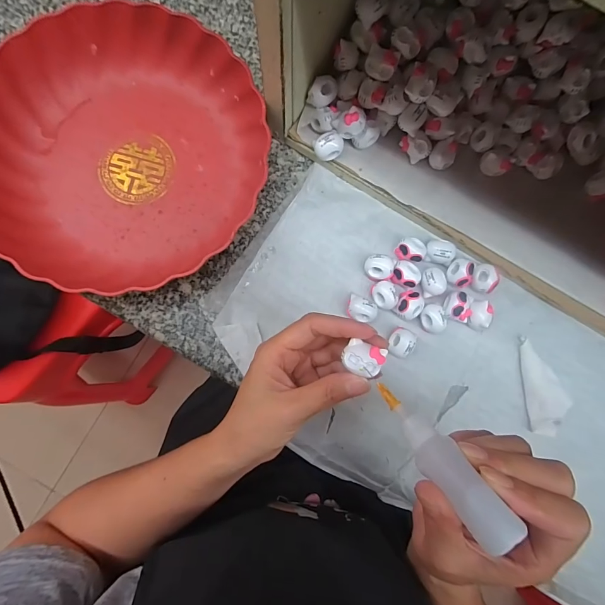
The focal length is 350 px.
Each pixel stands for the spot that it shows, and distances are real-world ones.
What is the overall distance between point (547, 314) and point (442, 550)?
237mm

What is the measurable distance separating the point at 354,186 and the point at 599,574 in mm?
408

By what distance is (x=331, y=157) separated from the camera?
30.9cm

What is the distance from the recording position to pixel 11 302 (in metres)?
0.518

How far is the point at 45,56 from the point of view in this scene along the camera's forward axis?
309mm

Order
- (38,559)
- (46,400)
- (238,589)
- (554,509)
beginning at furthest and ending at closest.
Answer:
(46,400) > (38,559) > (238,589) > (554,509)

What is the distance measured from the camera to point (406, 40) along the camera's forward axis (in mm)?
268

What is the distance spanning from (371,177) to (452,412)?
22.2cm

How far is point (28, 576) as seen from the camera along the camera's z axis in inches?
8.54

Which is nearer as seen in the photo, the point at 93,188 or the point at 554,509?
the point at 554,509

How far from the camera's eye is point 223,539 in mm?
244

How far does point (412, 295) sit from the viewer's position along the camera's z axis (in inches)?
12.12

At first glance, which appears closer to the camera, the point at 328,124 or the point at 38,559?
the point at 38,559

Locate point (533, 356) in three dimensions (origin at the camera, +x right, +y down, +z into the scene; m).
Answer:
(0.207, 0.048, 0.314)

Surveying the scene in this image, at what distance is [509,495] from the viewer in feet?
0.504

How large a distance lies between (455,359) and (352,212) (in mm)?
163

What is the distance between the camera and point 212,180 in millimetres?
329

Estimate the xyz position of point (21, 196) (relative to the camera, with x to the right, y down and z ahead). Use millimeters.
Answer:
(-245, -93, 311)

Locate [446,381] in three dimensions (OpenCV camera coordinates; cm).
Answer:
(12.9, 7.0, 31.5)

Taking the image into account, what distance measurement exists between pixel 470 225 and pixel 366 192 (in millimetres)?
98

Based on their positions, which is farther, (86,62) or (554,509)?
(86,62)

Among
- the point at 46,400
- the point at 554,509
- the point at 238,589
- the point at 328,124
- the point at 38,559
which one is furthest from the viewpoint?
the point at 46,400

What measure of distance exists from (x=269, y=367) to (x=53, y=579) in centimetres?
18.1
